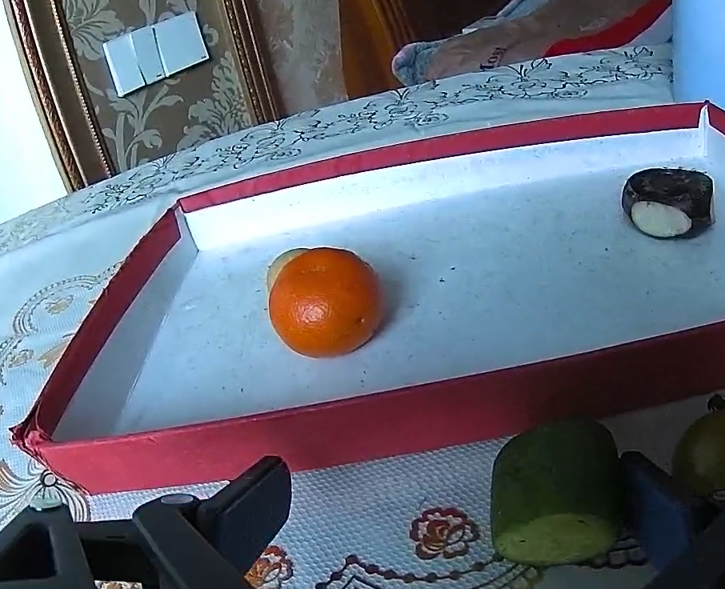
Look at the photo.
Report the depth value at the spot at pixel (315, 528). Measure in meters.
0.168 m
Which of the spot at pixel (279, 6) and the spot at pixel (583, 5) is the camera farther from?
the spot at pixel (583, 5)
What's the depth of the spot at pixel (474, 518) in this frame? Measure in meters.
0.157 m
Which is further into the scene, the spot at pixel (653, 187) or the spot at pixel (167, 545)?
the spot at pixel (653, 187)
